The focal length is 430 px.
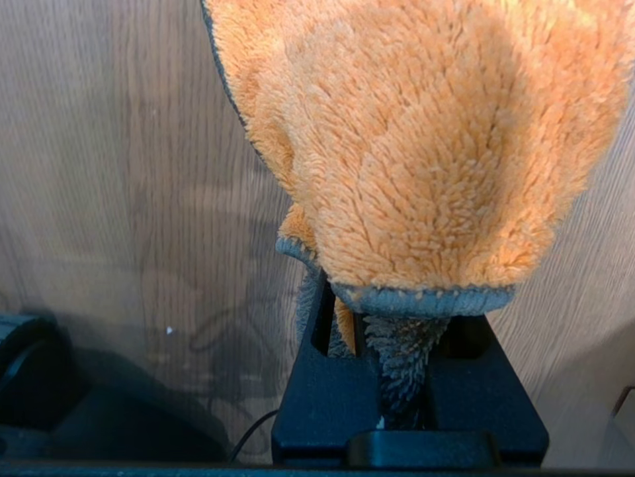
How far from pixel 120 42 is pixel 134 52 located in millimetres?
13

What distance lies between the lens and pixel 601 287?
0.45m

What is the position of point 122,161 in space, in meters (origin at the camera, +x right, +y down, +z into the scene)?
(-0.191, -0.076, 0.428)

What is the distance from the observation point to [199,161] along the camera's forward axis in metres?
0.42

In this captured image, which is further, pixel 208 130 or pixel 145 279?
pixel 145 279

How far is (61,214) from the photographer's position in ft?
1.50

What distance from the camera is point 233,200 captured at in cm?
43.9

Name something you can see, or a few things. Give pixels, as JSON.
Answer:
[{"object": "fluffy orange cloth", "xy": [428, 132]}]

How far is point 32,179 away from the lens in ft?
1.45

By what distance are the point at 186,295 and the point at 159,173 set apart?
0.14 meters

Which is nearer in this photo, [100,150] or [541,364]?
[100,150]

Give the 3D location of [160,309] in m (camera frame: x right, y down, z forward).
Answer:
(-0.179, 0.080, 0.497)

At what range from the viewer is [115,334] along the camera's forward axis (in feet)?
1.69

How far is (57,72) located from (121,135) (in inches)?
2.87

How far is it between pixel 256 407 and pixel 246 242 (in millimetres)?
234

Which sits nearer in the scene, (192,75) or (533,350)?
(192,75)

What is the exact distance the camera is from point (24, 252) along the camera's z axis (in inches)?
18.77

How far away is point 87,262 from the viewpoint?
47.8 centimetres
